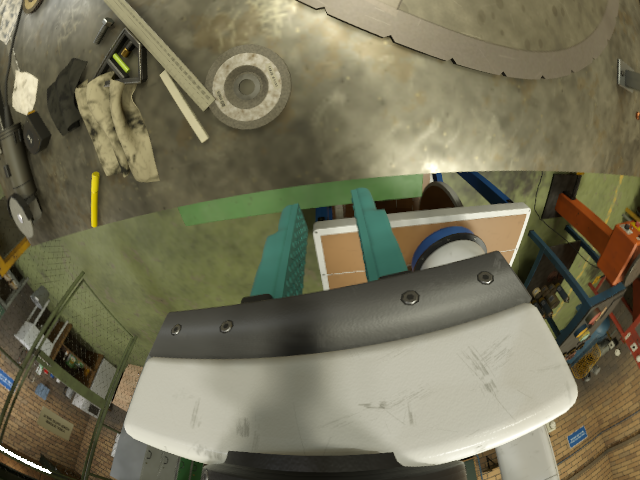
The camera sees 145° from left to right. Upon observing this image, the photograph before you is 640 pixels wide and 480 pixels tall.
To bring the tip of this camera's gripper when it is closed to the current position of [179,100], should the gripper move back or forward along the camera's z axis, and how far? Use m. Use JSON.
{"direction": "forward", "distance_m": 0.122}

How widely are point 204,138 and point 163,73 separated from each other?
118mm

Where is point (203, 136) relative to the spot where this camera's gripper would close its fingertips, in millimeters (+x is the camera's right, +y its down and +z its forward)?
(-167, -126, 156)

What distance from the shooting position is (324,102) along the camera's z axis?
0.29 meters

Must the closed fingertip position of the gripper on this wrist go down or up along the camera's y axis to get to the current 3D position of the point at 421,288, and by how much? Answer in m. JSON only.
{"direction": "down", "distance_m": 0.030}

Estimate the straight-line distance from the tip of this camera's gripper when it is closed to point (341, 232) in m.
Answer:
0.34

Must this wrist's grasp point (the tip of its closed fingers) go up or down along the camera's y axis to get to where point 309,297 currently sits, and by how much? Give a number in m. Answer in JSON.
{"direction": "down", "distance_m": 0.033}

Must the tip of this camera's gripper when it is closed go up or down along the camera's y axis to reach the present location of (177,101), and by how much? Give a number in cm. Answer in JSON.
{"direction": "up", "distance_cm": 17.3}

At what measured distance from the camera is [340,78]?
0.27 meters

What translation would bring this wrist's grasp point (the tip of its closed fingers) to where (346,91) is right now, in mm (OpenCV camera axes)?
(28, -170, 130)

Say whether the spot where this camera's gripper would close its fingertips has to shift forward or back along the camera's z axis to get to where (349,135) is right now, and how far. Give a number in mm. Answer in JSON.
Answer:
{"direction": "forward", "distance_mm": 166}

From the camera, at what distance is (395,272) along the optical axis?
0.270 feet

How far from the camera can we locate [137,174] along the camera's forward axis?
31.9 cm

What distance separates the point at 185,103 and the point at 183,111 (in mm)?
12

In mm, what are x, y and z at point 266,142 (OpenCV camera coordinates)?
(-73, -133, 323)

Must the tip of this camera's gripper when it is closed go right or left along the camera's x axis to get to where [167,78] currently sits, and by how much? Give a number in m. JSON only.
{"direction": "left", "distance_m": 0.213}

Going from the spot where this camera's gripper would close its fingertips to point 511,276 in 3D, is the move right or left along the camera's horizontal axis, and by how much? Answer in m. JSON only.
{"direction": "right", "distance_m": 0.044}

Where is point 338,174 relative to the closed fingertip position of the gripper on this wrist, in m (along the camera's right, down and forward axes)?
(0.021, -0.075, 0.200)

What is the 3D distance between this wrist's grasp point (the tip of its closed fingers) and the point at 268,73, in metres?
0.23
